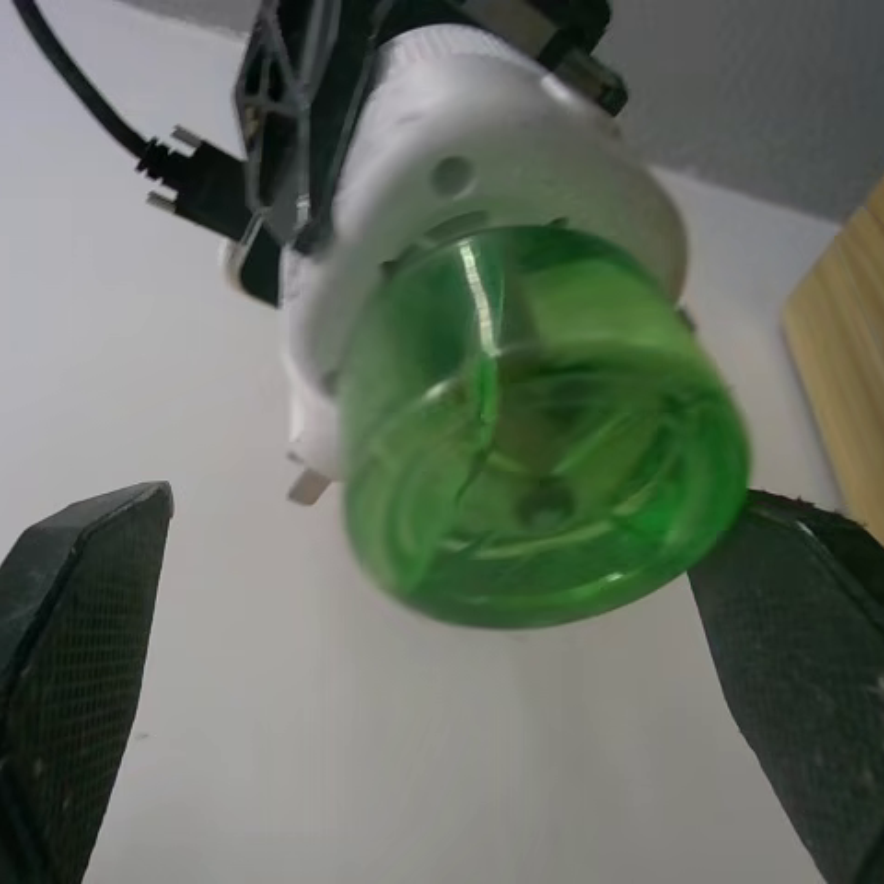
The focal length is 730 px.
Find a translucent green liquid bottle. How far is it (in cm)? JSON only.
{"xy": [544, 441], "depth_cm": 8.0}
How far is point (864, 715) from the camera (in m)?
0.065
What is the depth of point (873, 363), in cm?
42.7
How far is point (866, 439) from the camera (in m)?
0.414
